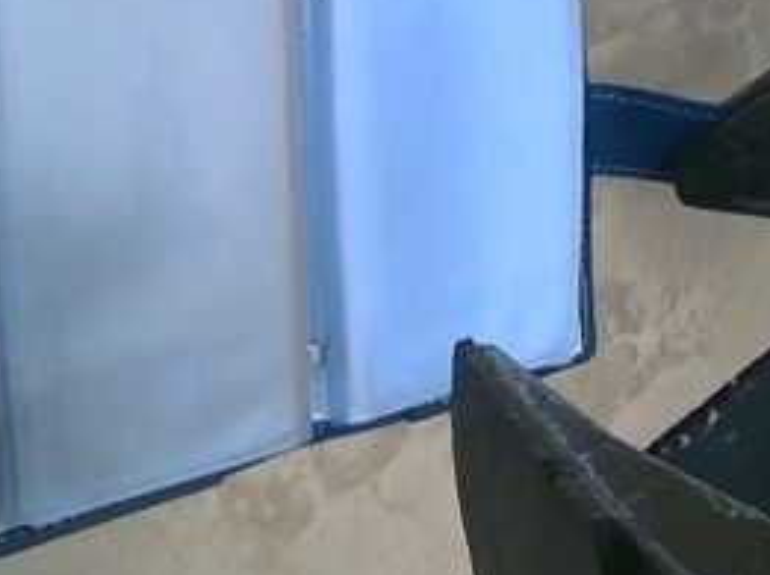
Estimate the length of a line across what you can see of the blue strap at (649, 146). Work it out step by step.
Real span ≈ 2.0 cm
Opposite edges: (646, 177), (657, 92)
Span in pixels = √((657 − 646)² + (177 − 92)²) = 86 px
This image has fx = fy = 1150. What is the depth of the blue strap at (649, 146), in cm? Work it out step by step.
Depth = focal length × real span ÷ span in pixels = 1150 × 2.0 ÷ 86 = 26.7 cm
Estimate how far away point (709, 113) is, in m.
0.255
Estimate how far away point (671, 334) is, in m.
0.299
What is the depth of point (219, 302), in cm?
19.0
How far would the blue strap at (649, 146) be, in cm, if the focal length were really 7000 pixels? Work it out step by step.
Depth = focal length × real span ÷ span in pixels = 7000 × 2.0 ÷ 86 = 162.8 cm
